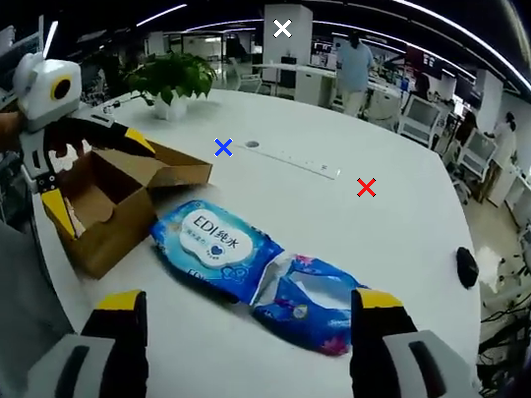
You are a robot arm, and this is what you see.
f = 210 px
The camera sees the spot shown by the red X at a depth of 460 mm.
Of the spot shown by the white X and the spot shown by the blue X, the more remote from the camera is the spot shown by the white X.
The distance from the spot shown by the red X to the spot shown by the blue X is 393 mm.
